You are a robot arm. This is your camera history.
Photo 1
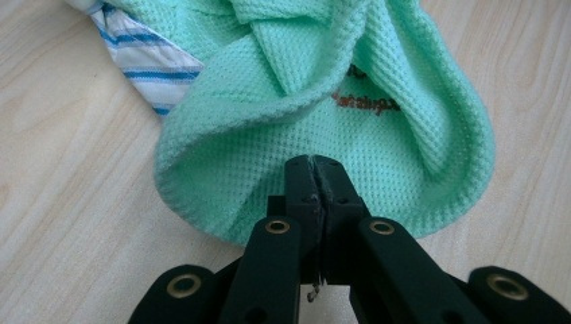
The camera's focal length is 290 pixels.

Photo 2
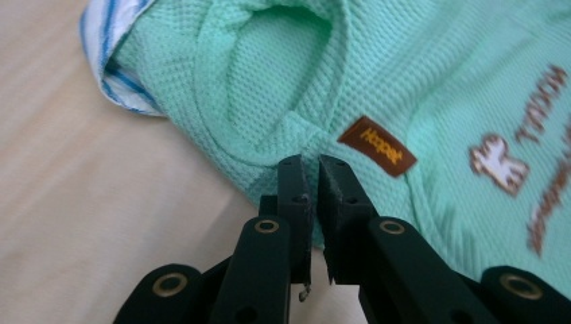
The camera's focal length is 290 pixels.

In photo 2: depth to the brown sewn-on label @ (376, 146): 0.10 m
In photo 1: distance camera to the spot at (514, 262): 0.11 m
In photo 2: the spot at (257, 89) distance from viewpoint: 0.11 m
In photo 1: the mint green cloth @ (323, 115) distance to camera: 0.10 m
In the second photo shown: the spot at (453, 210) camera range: 0.11 m
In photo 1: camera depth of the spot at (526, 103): 0.14 m
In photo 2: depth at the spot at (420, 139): 0.12 m
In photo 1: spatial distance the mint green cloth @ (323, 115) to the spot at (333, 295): 0.06 m
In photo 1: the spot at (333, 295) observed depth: 0.10 m
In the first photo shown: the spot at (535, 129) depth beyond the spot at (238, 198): 0.04 m
